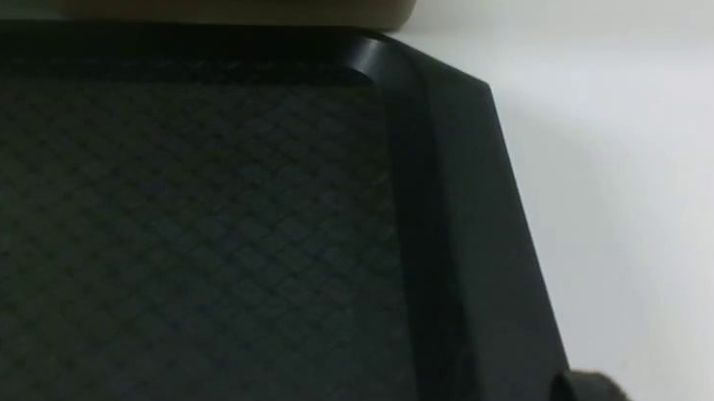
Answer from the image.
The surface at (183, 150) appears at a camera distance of 33.5 cm.
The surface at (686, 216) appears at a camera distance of 32.6 cm.
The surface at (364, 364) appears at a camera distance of 26.5 cm.
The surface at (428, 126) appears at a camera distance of 31.0 cm.
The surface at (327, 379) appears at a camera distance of 26.0 cm.
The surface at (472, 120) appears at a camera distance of 30.9 cm.
